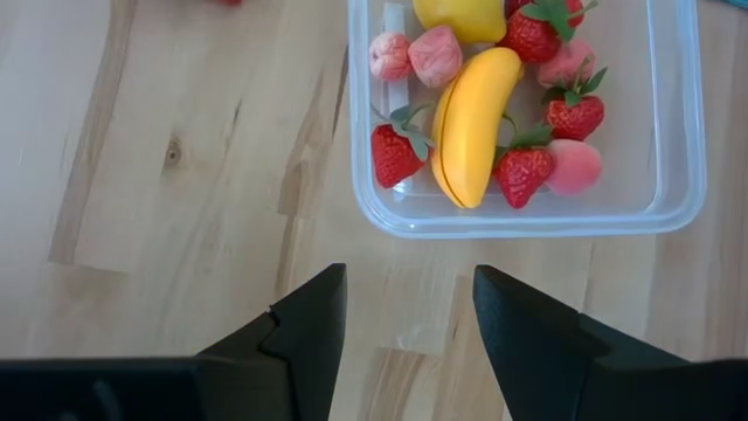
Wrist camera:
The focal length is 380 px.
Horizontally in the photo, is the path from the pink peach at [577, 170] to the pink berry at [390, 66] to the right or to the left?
left

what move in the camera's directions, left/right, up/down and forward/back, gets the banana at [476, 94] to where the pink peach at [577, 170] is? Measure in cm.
6.1 cm right, 3.9 cm down and 1.1 cm forward

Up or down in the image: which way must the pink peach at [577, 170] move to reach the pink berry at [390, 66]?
up

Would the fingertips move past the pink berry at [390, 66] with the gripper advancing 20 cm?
yes

